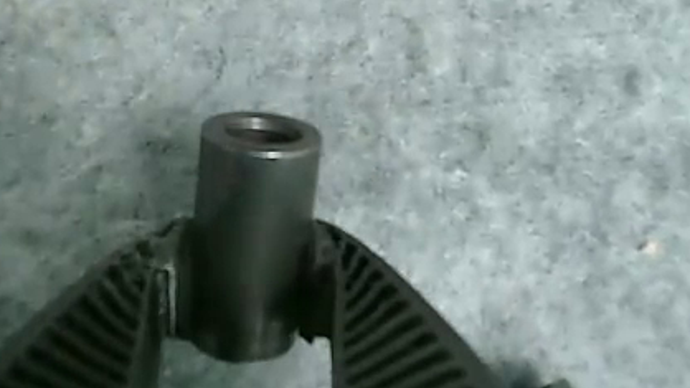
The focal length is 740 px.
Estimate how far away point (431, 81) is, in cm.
17.0
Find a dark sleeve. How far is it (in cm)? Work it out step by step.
Pixel: (258, 207)
Endpoints: (226, 360), (266, 113)
Apparent size = √((266 - 226)² + (360 - 113)²) = 250 px
True size ≈ 3.9 cm
Distance from the camera = focal length · true size / apparent size = 740 · 3.9 / 250 = 11.5 cm
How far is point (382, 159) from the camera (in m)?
0.16
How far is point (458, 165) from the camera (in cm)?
16.0
